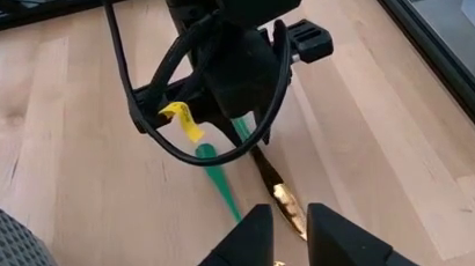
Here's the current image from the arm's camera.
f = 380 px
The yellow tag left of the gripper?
Yes.
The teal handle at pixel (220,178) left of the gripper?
Yes.
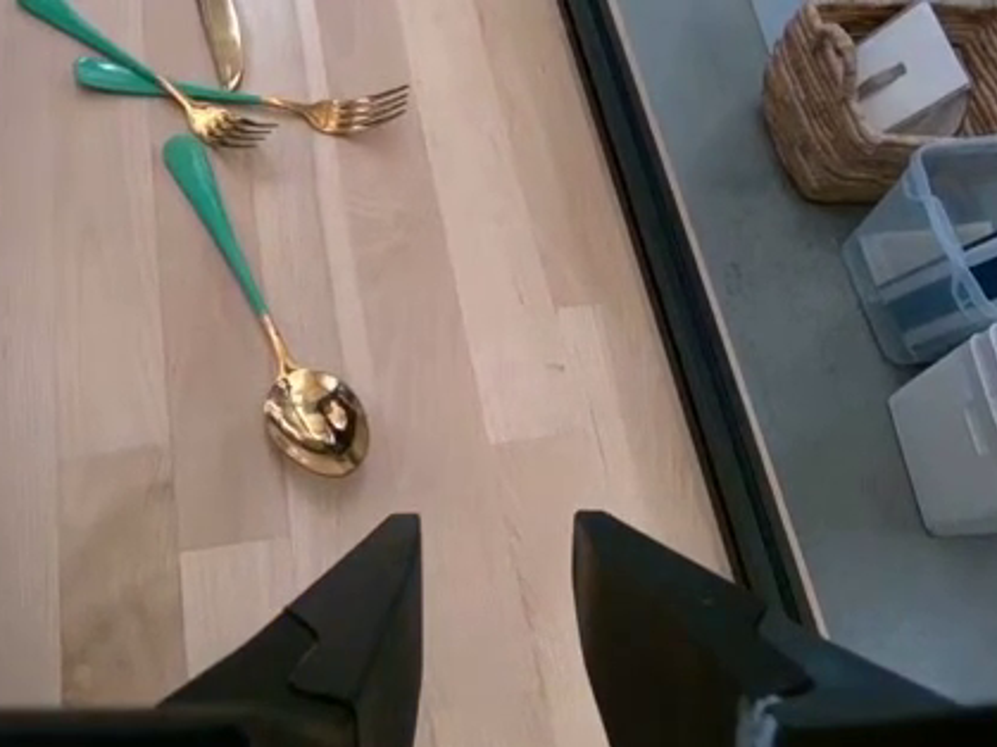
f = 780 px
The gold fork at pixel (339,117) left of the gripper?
Yes.
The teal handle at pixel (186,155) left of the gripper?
Yes.
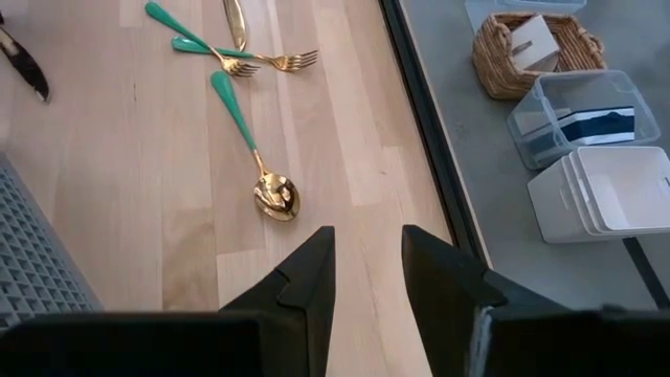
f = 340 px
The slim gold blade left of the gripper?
Yes.
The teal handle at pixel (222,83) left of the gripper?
Yes.
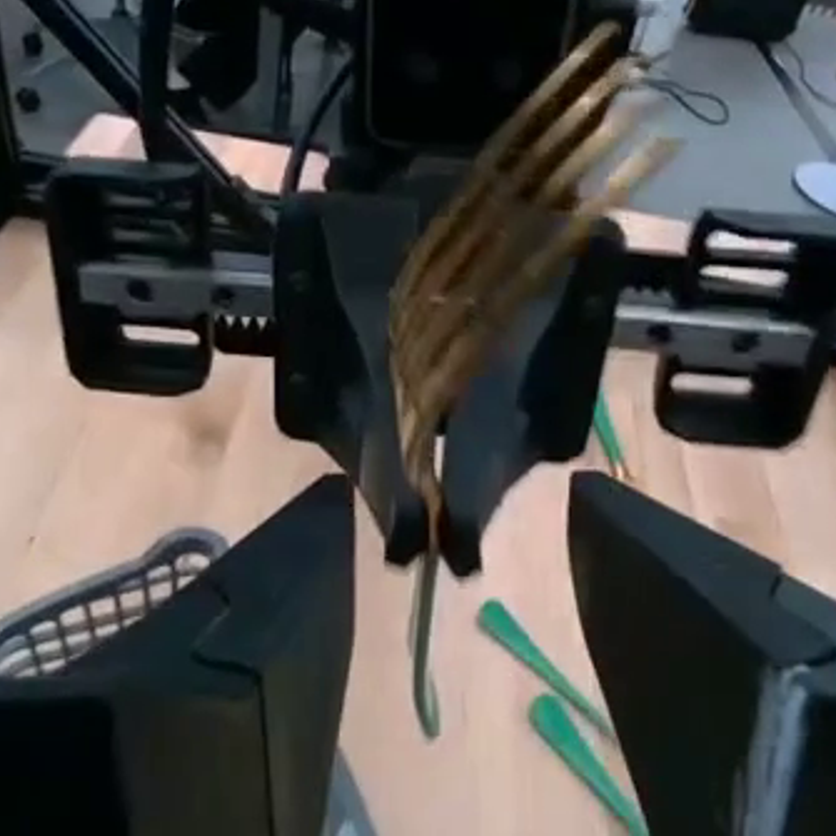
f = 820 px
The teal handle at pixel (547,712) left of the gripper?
No.
